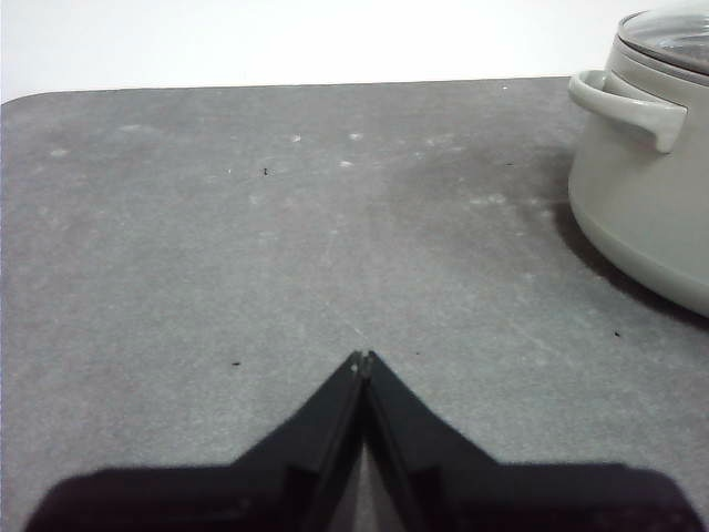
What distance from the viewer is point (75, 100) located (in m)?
0.656

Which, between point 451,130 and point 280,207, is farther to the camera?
point 451,130

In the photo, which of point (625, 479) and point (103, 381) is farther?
point (103, 381)

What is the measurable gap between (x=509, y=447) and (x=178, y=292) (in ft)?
0.722

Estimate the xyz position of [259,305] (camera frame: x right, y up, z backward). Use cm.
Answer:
(-6.5, -2.4, -31.7)

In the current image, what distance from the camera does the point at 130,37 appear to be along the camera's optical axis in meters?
0.665

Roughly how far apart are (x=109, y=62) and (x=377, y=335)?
1.991 feet

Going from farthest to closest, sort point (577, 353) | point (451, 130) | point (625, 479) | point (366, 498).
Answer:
point (451, 130)
point (577, 353)
point (366, 498)
point (625, 479)

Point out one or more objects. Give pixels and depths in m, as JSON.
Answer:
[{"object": "pot", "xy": [649, 165], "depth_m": 0.280}]

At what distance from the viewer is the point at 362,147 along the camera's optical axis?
0.529m

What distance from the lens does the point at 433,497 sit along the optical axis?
0.058 metres

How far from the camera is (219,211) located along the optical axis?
41.6cm

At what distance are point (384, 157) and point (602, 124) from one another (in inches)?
9.10

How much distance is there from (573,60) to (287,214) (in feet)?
1.857

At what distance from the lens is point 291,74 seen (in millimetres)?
715

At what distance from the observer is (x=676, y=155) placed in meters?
0.265

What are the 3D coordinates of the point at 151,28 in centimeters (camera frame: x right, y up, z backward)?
(-27.7, 31.2, -66.2)

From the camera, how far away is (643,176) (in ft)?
0.939
